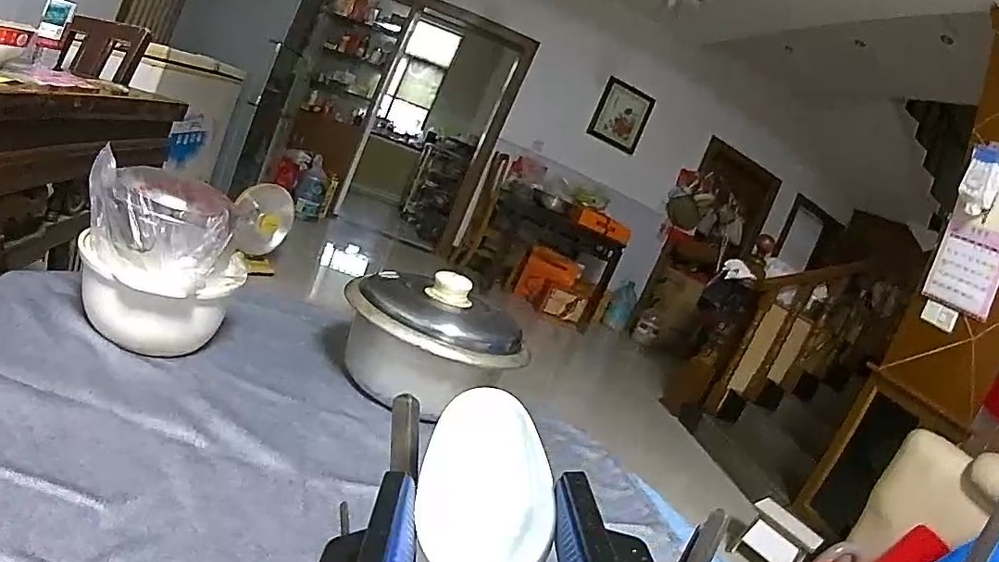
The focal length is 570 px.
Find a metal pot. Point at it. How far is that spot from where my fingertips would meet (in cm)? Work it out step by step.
Where the fingertips would meet: pixel (476, 490), depth ≈ 13.1 cm
Metal pot: pixel (424, 340), depth ≈ 55.3 cm
Forward = object depth - fingertip depth = 55.3 - 13.1 = 42.2 cm
Right of the fingertips ≈ -5.1 cm
Down from the fingertips ≈ -3.7 cm
Distance = √(forward² + right² + down²) = √(42.2² + (-5.1)² + (-3.7)²) = 42.7 cm
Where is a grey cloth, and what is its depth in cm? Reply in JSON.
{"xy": [18, 486], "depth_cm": 26.8}
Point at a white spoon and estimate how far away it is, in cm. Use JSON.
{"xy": [486, 503], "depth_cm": 11.8}
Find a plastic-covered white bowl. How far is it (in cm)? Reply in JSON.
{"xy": [146, 323], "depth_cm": 45.9}
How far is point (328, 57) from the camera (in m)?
4.260
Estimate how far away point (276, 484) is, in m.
0.410
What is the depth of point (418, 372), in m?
0.579
